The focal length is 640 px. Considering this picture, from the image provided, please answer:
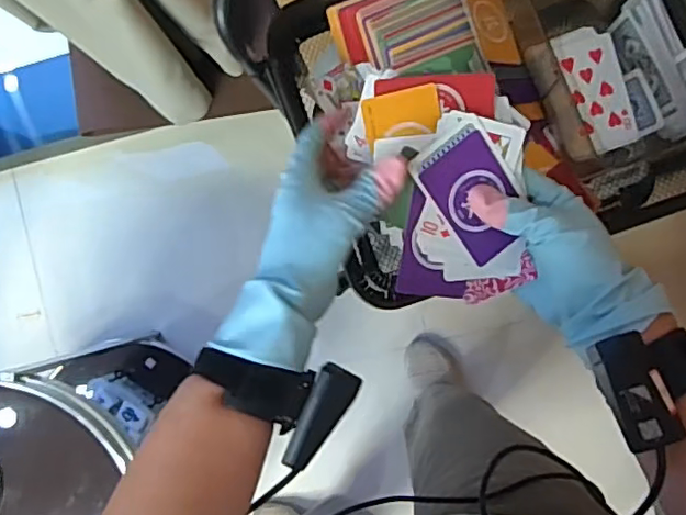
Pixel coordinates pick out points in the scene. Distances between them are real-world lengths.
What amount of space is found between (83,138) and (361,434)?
0.820 meters

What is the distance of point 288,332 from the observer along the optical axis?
0.386 metres

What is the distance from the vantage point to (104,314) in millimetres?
1452

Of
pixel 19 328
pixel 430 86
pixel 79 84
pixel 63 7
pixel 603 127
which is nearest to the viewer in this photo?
pixel 430 86

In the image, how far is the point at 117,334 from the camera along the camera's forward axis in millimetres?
1454

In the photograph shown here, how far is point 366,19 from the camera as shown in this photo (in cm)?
61.4

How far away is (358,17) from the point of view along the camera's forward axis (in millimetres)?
614

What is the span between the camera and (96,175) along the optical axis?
1473mm

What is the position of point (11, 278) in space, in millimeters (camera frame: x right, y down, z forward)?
(-730, 47, 1397)

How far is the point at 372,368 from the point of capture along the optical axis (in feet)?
4.306

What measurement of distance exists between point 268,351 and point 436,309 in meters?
0.983

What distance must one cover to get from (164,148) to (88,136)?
270 millimetres

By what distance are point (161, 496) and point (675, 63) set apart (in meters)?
0.529

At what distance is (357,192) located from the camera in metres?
0.415

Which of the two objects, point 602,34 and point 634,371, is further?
point 602,34

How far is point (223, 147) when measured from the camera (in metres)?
1.572

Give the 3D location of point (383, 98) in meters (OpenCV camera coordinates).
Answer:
(0.027, -0.106, 0.435)

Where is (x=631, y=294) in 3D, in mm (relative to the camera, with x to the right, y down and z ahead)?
(189, 25, 422)

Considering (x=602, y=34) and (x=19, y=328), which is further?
(x=19, y=328)

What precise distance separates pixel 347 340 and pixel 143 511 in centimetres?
98.4

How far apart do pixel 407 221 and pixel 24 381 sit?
0.668m

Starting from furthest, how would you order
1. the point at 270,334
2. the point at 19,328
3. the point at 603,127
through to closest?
the point at 19,328 > the point at 603,127 > the point at 270,334

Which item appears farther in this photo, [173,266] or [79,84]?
[173,266]
